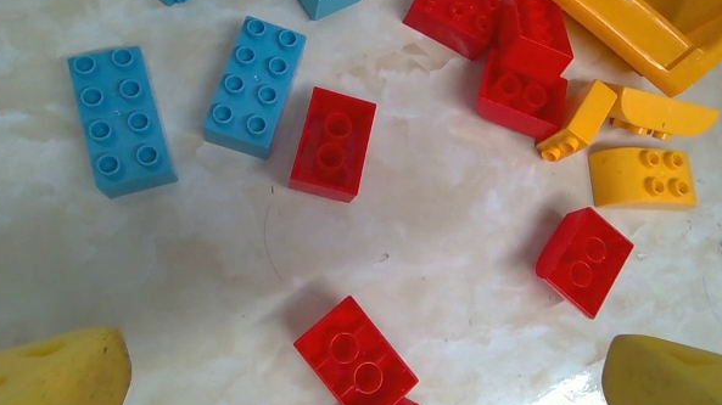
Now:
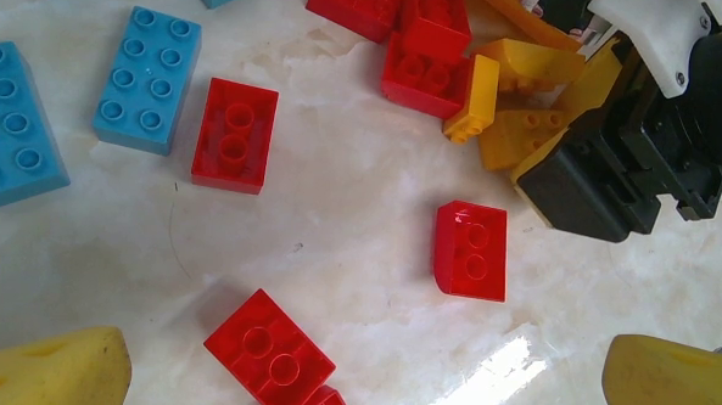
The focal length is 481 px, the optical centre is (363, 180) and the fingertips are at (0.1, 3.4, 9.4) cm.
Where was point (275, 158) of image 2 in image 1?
[368, 168]
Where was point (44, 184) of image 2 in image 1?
[157, 179]
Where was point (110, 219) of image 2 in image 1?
[211, 216]
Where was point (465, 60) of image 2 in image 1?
[563, 80]
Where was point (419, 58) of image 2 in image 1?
[516, 77]
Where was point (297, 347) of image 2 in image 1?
[382, 357]
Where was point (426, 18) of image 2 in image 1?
[526, 36]
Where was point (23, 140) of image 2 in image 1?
[143, 137]
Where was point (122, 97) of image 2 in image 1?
[232, 102]
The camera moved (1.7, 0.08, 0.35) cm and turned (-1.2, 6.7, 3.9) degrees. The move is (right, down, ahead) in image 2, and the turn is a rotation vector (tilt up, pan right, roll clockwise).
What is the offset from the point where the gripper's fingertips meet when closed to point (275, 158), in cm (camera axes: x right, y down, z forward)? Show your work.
Match in image 1: (368, 168)
Lens distortion: small
Corrected for the turn = (368, 168) rotated by (1.2, -6.7, -3.9) degrees = (310, 159)
Shift in x = 310 - 275 = 35 px
Pixels from centre = 310 - 363 = -53 px
Depth = (focal length * move right - pixels from centre * move ahead) / shift = (481 * 1.7 - (-53) * 0.35) / 35 = (817.7 - (-18.55)) / 35 = 836.25 / 35 = 23.9 cm
Right of the camera = (x - centre x) * depth / focal length = (275 - 363) * 23.9 / 481 = -4.4 cm
Down from the camera = (y - centre y) * depth / focal length = (158 - 180) * 23.9 / 481 = -1.1 cm
Offset = (right, down, depth) - fingertips = (-4.4, -1.1, 23.9) - (0.1, 3.4, 9.4) = (-4.5, -4.5, 14.5) cm
Between the fingers? no
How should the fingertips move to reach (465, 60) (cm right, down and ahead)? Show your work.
Match in image 1: (563, 80)
Lens distortion: small
Corrected for the turn = (563, 80) rotated by (1.2, -6.7, -3.9) degrees = (493, 63)
Shift in x = 493 - 465 = 28 px
Pixels from centre = 493 - 363 = 130 px
Depth = (focal length * move right - pixels from centre * move ahead) / shift = (481 * 1.7 - 130 * 0.35) / 28 = (817.7 - 45.5) / 28 = 772.2 / 28 = 27.6 cm
Right of the camera = (x - centre x) * depth / focal length = (465 - 363) * 27.6 / 481 = 5.9 cm
Down from the camera = (y - centre y) * depth / focal length = (60 - 180) * 27.6 / 481 = -6.9 cm
Offset = (right, down, depth) - fingertips = (5.9, -6.9, 27.6) - (0.1, 3.4, 9.4) = (5.8, -10.3, 18.2) cm
Between the fingers? no
